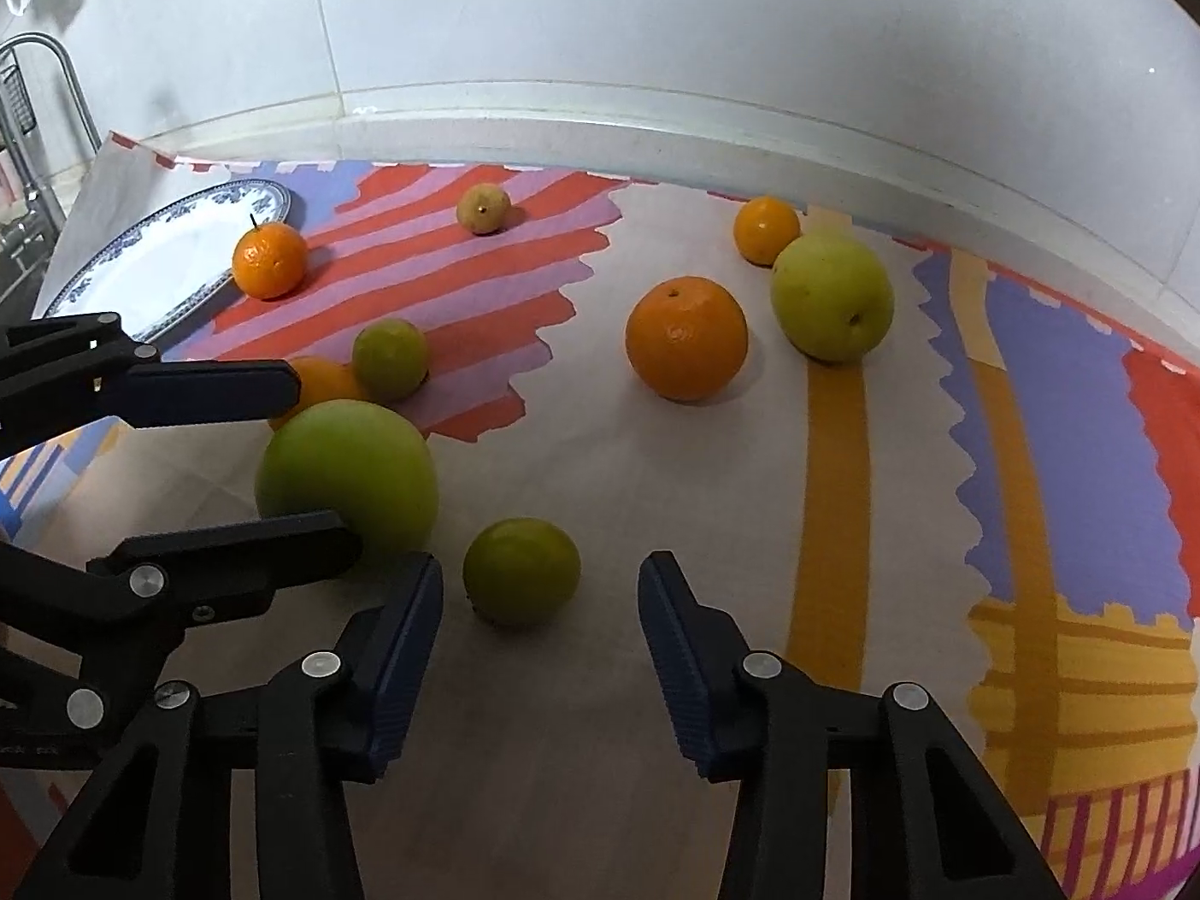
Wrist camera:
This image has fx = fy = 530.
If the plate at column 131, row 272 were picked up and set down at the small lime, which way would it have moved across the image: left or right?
Right.

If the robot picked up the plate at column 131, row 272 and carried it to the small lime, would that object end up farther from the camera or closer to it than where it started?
Closer.

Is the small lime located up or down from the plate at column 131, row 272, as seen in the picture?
Down.

